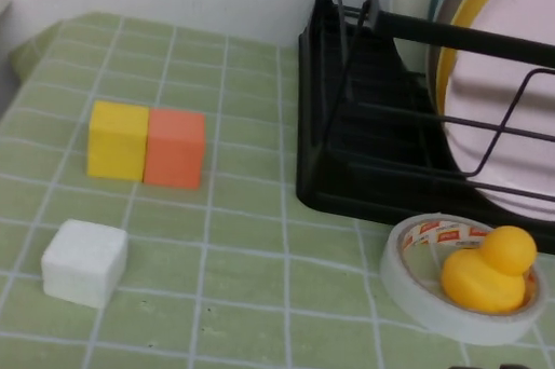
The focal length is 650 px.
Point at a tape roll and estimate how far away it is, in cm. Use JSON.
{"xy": [414, 298], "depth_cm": 33.0}
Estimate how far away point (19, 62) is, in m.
0.581
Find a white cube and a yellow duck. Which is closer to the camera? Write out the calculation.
White cube: pixel (86, 261), depth ≈ 29.4 cm
Yellow duck: pixel (487, 269), depth ≈ 33.8 cm
Comparison: 29.4 < 33.8
Answer: white cube
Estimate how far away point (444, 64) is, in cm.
37.8
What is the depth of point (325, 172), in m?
0.383
